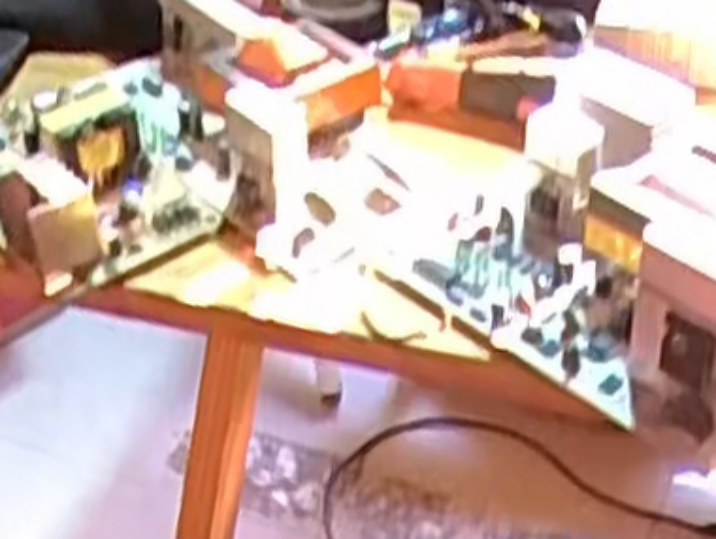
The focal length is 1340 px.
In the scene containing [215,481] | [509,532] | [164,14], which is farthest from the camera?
[509,532]

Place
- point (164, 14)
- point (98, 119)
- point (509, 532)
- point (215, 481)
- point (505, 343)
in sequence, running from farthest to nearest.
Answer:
point (509, 532)
point (215, 481)
point (164, 14)
point (98, 119)
point (505, 343)

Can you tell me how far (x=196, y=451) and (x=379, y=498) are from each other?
30.6cm

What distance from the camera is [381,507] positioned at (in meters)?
1.115

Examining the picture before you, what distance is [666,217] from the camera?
1.337ft

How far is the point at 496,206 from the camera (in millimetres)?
477

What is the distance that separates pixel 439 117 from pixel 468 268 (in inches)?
4.03

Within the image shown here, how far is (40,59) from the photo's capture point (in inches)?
22.56

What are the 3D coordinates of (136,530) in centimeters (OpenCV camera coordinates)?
(-17.3, 20.4, 105.3)

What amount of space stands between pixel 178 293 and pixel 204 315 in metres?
0.012

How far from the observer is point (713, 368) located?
0.372 m

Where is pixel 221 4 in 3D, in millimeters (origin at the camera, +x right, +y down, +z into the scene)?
(-54, -104, 527)

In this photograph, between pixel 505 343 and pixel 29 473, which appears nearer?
pixel 505 343

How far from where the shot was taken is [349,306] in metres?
0.449

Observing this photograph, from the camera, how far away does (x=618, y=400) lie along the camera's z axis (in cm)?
40.5

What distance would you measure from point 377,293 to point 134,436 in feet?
2.588

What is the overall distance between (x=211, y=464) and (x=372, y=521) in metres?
0.284

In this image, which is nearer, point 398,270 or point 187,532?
point 398,270

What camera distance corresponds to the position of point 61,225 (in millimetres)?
446

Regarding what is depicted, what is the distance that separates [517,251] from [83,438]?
0.811m

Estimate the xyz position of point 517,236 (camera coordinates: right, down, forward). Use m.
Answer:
(0.055, -0.011, 0.460)

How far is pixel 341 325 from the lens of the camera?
0.446m

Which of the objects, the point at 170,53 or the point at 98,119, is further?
the point at 170,53
